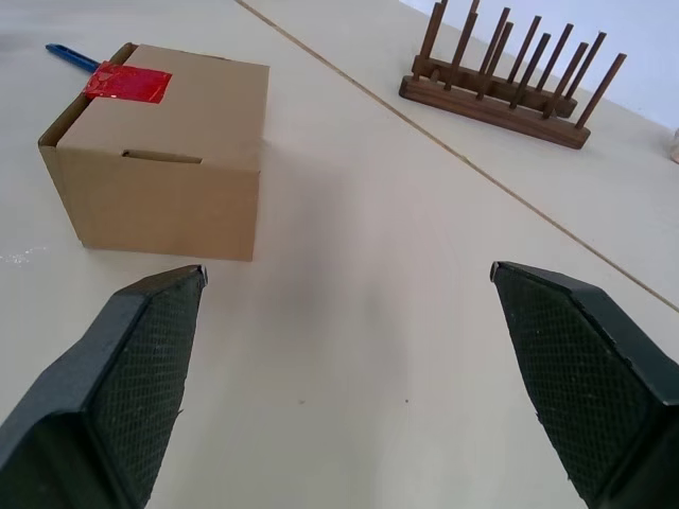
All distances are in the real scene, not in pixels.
The spot at pixel x=620, y=264 and the spot at pixel x=295, y=404 are 25 cm apart.
The depth of the spot at pixel x=188, y=255 is 21 cm.
The spot at pixel x=620, y=264 sits 28 cm from the camera.
The camera depth at the spot at pixel x=372, y=441 is 17 cm.
Comparing the spot at pixel x=295, y=404 with the spot at pixel x=361, y=294, the object at greater depth is the spot at pixel x=361, y=294.
